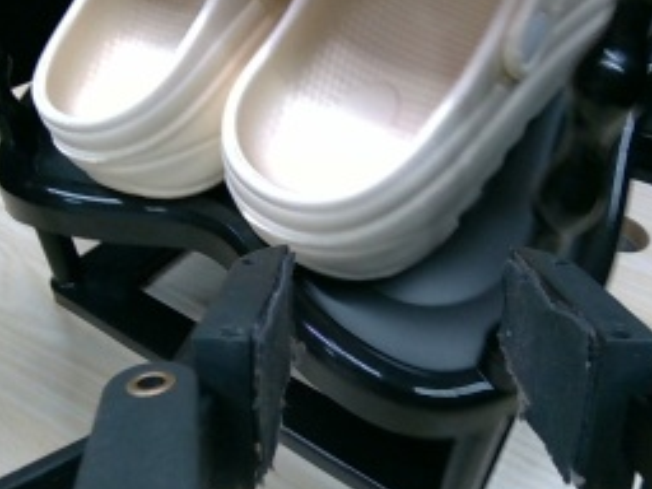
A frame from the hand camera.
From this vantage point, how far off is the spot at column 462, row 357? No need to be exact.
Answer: 18 centimetres
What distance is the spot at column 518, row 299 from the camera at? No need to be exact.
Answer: 9 centimetres
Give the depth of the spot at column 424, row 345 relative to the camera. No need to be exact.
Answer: 18 centimetres
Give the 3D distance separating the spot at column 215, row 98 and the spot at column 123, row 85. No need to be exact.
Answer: 5 centimetres
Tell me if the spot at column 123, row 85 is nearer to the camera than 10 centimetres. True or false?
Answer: false
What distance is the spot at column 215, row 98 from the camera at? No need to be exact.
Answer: 21 centimetres
